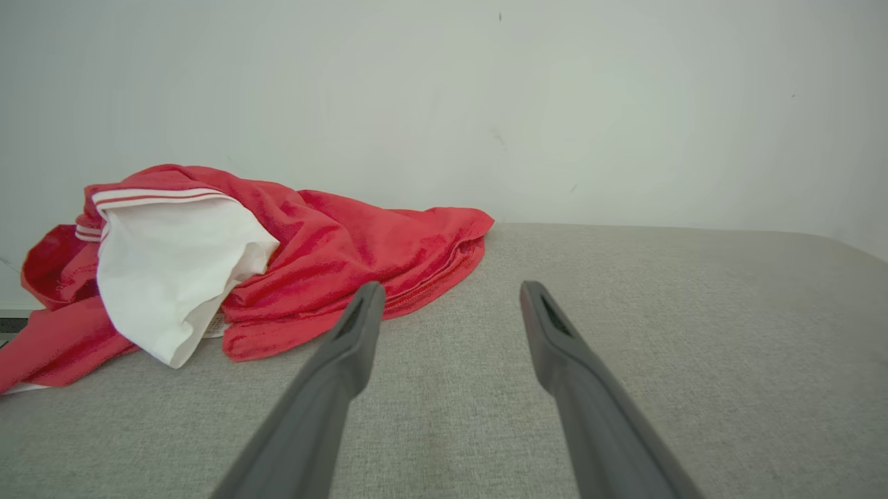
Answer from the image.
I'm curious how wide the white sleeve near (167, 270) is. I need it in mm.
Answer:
roughly 102 mm
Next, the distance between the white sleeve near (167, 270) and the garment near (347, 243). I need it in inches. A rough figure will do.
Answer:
approx 5 in
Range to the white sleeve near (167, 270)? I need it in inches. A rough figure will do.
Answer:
Approximately 9 in.
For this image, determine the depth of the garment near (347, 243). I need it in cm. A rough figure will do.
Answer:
27 cm or so.
